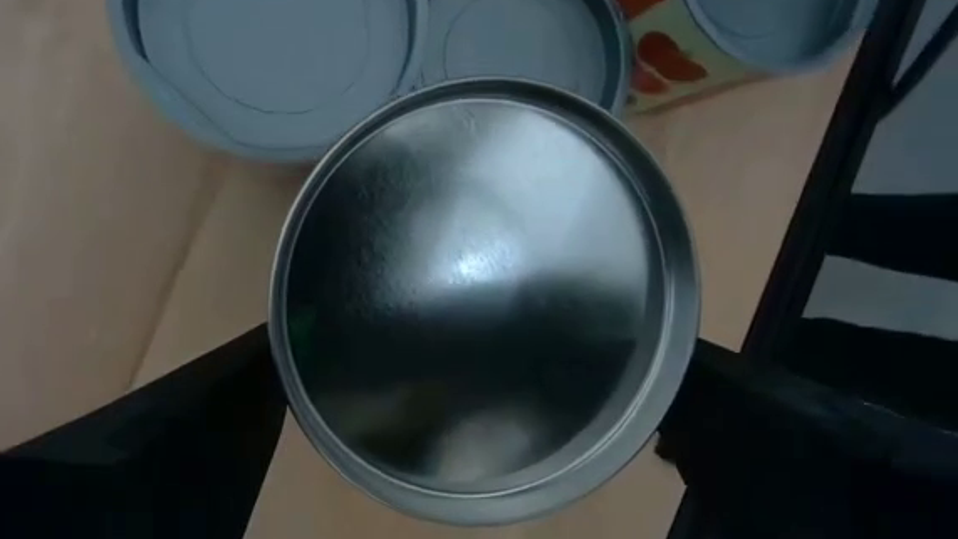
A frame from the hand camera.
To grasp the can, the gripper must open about 6.6 centimetres.
